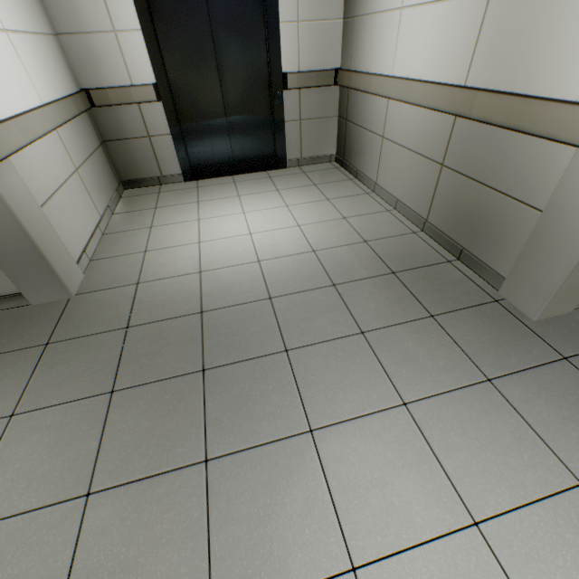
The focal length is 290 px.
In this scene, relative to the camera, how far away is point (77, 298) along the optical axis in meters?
2.25

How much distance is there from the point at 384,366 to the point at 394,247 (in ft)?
4.26

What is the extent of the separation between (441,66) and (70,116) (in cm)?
330

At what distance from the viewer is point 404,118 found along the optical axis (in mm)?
2715

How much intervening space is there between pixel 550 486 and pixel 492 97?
210 cm

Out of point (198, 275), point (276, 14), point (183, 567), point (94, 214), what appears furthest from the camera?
point (276, 14)

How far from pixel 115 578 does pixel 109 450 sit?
0.49 meters

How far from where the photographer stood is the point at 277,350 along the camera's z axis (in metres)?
1.78

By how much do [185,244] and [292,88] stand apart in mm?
2551

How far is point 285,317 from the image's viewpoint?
1.99m

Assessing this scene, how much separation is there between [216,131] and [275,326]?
10.6 ft

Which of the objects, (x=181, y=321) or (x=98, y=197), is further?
(x=98, y=197)

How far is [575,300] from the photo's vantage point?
1.82m

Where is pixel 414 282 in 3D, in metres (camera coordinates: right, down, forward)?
(0.95, -0.05, 2.20)

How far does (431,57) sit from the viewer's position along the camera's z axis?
2.26m

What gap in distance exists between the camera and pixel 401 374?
161 centimetres

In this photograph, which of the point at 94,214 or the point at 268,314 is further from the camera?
the point at 94,214

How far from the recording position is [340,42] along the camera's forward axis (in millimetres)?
3578

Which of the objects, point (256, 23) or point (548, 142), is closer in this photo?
point (548, 142)

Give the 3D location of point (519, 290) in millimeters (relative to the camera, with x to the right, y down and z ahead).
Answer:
(1515, 9, 1904)

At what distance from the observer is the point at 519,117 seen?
1.66 meters

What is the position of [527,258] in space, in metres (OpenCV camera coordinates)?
(1.49, -0.19, 1.81)

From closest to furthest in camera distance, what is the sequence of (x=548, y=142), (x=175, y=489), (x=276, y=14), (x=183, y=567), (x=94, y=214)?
1. (x=183, y=567)
2. (x=175, y=489)
3. (x=548, y=142)
4. (x=94, y=214)
5. (x=276, y=14)
